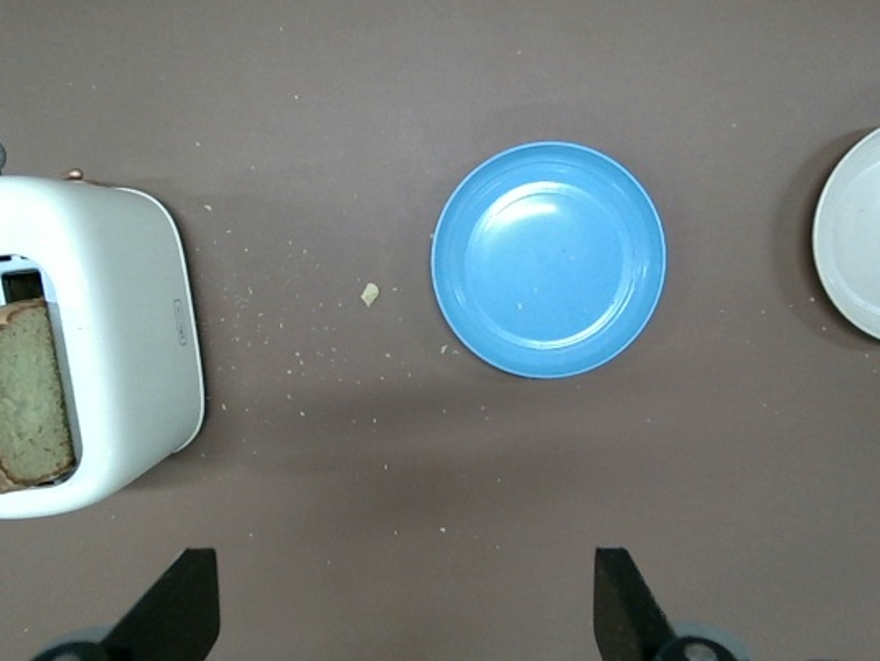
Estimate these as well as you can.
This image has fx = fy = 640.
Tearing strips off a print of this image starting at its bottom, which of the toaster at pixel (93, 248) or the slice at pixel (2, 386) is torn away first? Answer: the slice
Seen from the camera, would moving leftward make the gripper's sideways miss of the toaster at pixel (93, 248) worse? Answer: no
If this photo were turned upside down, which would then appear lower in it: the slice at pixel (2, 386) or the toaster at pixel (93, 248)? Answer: the toaster
